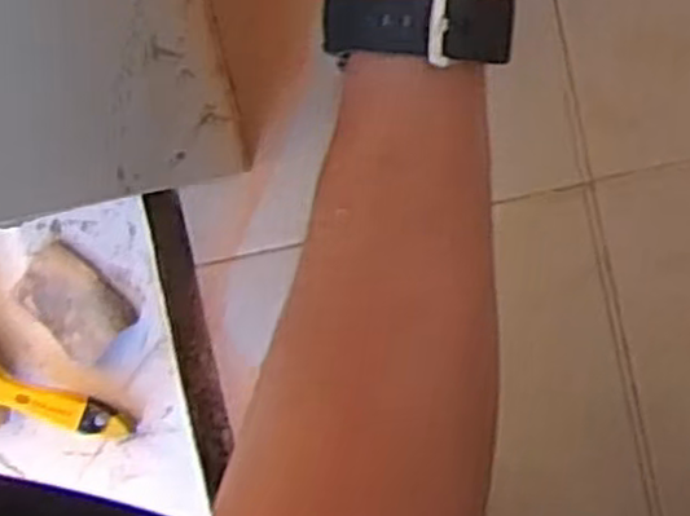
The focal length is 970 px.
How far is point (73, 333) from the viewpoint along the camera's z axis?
73.9cm

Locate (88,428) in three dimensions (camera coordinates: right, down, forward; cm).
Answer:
(-18.9, 12.6, 73.8)

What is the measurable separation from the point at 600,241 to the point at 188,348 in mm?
322

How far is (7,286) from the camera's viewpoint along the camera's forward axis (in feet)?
2.438

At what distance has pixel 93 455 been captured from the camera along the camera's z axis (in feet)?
2.463

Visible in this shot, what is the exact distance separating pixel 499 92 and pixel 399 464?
401 millimetres

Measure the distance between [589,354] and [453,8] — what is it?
0.469 metres

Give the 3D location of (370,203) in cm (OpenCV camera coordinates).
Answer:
(0.9, -1.9, 33.4)

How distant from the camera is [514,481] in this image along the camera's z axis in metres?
0.737

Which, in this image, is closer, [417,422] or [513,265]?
[417,422]

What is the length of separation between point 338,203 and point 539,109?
39.7 cm

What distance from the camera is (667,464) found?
0.736 meters

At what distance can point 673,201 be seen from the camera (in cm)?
70.7

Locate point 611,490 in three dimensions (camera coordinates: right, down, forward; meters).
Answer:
(0.202, 0.176, 0.739)

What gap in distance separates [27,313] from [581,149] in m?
0.432

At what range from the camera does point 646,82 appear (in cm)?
69.4

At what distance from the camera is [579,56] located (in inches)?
27.09

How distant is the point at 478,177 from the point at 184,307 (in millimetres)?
441

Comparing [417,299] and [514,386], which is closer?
[417,299]

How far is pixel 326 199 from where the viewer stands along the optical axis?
1.101 ft

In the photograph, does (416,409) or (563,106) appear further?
(563,106)
